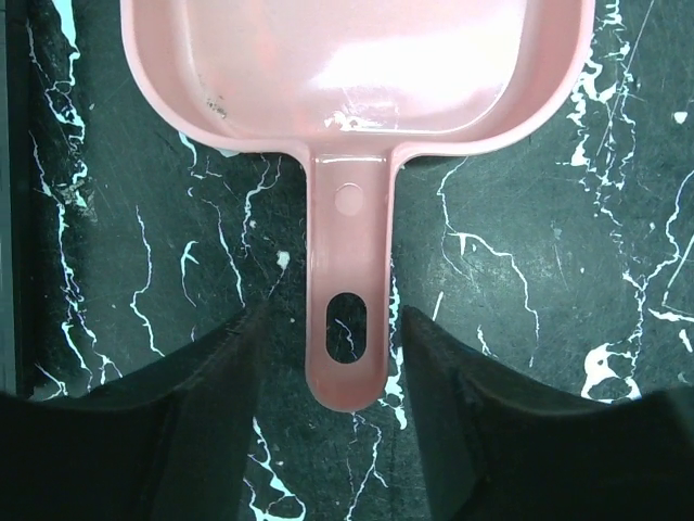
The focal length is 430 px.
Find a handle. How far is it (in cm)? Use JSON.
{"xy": [350, 189], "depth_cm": 12.9}
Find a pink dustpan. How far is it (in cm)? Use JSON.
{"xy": [355, 87], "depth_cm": 15.1}
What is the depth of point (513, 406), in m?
0.063
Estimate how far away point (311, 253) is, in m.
0.132
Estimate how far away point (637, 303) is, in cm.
16.9
